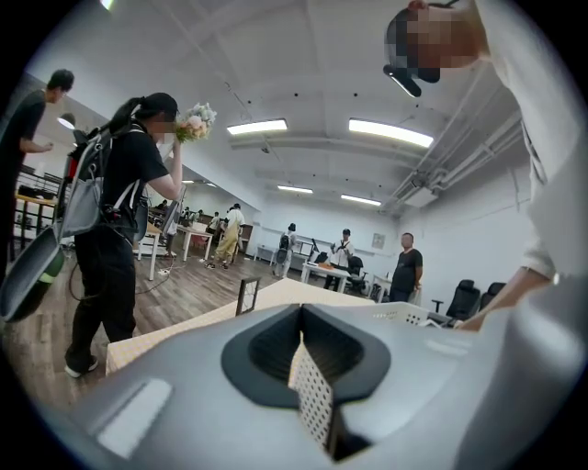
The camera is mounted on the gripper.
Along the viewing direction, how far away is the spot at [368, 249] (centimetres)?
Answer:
Roughly 452.5 centimetres
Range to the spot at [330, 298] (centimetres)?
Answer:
Roughly 95.7 centimetres
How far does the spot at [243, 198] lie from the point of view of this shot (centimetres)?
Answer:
Roughly 450.2 centimetres
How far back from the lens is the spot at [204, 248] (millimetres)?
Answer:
Roughly 4495 millimetres
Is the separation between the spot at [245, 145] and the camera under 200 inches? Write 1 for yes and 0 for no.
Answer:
1
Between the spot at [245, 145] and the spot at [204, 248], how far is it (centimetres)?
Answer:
Roughly 373.5 centimetres
